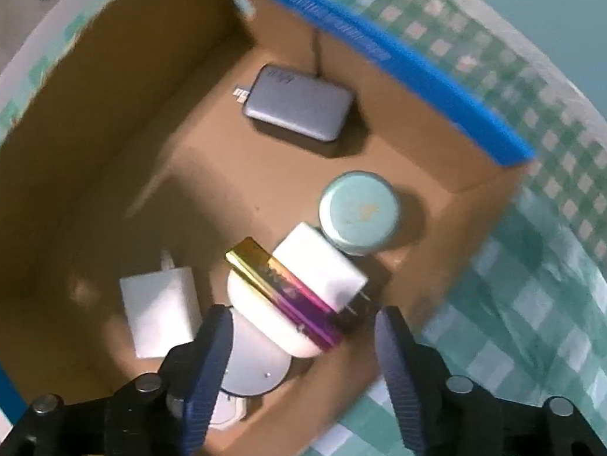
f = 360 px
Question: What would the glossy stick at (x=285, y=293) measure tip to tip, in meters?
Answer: It comes to about 0.079 meters.

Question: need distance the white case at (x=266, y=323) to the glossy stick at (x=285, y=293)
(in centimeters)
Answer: ~2.2 centimeters

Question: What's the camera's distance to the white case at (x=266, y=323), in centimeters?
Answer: That's 19.7 centimeters.

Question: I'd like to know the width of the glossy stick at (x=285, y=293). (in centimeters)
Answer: That'd be about 2.0 centimeters.

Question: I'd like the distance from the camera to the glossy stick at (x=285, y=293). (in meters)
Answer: It's roughly 0.192 meters from the lens.

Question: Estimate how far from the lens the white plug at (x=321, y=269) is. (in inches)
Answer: Estimated at 7.7 inches.

